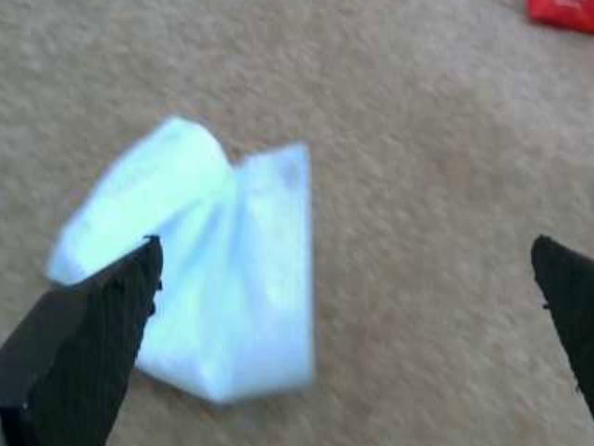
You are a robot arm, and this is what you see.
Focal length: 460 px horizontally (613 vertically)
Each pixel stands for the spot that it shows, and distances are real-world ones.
spatial distance point <51, 123> to point <22, 340>	20.9 cm
measured depth of point <377, 7>	39.6 cm
point <494, 210> distance from point <98, 100>	25.4 cm
nearest pick (point <51, 123>, point <495, 420>)	point <495, 420>
point-to-point distance point <377, 7>–point <495, 420>	27.6 cm
point <308, 7> depth	37.4 cm
